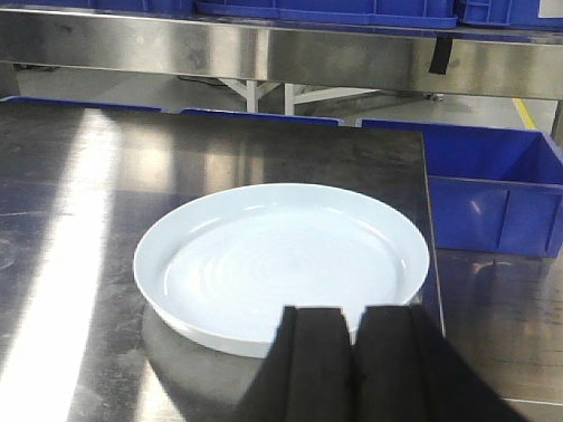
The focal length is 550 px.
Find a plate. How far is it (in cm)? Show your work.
Pixel: (244, 252)
Endpoints: (147, 298), (416, 228)
Size in pixels = √((416 - 147)² + (298 - 228)²) = 278 px
Real size ≈ 17.4 cm
Depth = focal length × real size / size in pixels = 550 × 17.4 / 278 = 34.4 cm
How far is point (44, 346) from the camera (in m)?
0.291
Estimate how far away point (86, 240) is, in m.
0.383
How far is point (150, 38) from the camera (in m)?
0.601
